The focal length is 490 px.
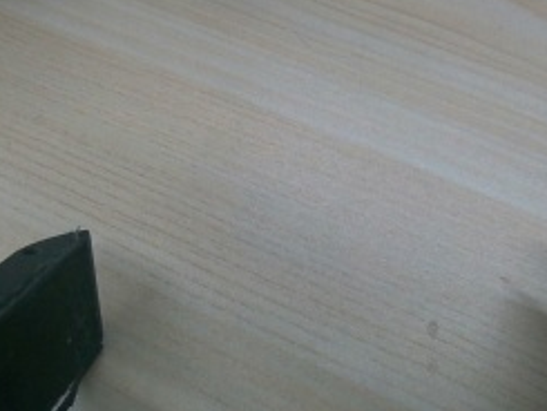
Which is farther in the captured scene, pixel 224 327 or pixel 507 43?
pixel 507 43

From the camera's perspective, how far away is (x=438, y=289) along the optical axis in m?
0.101

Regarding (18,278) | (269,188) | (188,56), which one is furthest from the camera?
(188,56)

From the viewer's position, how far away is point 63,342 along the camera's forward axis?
0.070 m

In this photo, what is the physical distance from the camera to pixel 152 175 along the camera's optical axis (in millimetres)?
116

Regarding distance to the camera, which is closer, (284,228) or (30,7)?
(284,228)

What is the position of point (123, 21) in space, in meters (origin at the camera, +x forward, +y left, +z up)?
(0.141, 0.043, 0.053)

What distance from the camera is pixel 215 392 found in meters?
0.092

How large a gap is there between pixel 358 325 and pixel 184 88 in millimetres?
75

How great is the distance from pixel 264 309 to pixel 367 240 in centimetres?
2.7

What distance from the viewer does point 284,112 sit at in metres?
0.123

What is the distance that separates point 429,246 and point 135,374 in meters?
0.066

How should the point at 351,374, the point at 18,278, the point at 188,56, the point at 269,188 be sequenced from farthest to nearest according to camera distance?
the point at 188,56, the point at 269,188, the point at 351,374, the point at 18,278

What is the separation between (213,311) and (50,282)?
39mm

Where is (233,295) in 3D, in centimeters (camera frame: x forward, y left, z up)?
(10.1, 0.8, -1.9)

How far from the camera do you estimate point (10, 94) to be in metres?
0.128

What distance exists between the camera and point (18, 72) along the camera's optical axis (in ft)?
0.434

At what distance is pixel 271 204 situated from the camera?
0.111m

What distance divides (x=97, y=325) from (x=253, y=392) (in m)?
0.032

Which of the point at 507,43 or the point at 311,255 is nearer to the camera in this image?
the point at 311,255

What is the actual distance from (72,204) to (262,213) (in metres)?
0.044

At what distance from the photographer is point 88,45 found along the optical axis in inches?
5.36

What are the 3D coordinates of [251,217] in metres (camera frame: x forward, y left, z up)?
(0.110, 0.005, -0.003)
